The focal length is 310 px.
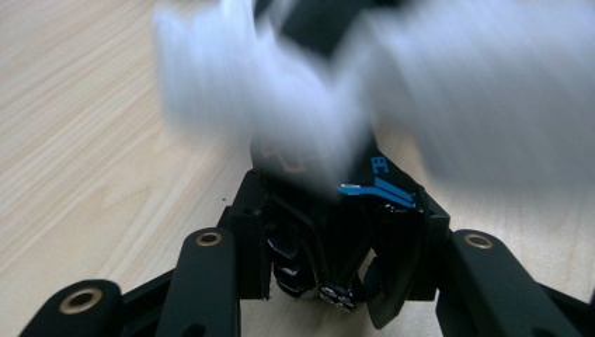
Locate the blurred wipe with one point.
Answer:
[483,91]

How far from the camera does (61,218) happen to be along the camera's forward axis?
0.14 metres

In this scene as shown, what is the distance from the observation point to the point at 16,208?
0.15m

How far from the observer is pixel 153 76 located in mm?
202

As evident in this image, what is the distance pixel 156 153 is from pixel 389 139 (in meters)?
0.12

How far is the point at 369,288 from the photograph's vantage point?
0.08m

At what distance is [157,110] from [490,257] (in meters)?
0.18

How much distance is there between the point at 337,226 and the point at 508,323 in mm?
38

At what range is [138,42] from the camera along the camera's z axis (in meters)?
0.23

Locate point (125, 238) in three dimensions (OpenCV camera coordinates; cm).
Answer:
(-7.6, 3.1, 13.4)

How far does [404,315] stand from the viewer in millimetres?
105

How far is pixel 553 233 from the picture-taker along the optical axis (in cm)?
12.0

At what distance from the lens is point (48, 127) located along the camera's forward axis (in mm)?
182

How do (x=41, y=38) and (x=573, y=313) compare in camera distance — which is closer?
(x=573, y=313)

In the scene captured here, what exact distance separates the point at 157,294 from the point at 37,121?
0.611 feet

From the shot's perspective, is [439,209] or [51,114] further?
[51,114]

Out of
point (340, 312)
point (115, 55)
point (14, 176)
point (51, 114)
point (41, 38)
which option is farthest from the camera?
point (41, 38)

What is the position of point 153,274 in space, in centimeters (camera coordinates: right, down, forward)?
(-5.9, 4.3, 12.3)
